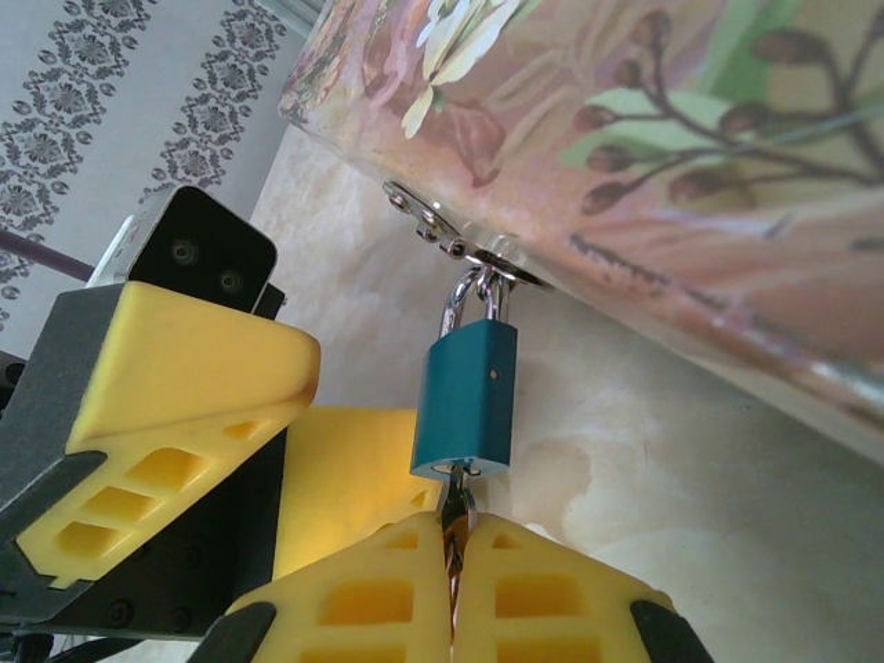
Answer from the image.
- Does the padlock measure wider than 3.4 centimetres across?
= no
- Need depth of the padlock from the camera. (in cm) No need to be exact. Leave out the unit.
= 9
